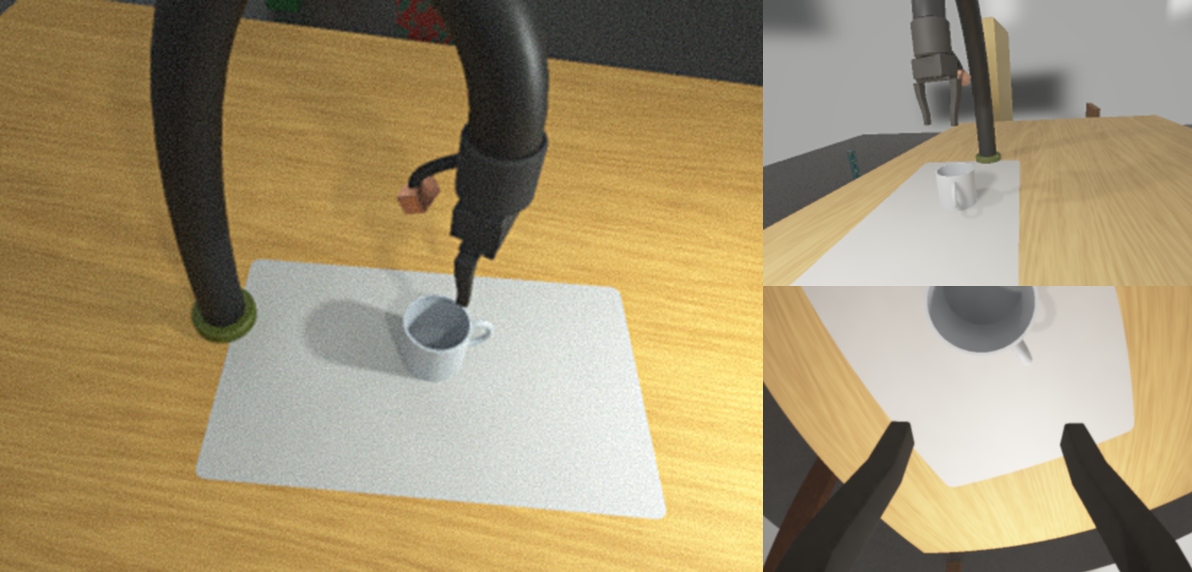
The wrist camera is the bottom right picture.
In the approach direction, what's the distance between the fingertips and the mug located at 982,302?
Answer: 18.6 cm ahead.
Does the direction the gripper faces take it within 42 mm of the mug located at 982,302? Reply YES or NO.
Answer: YES.
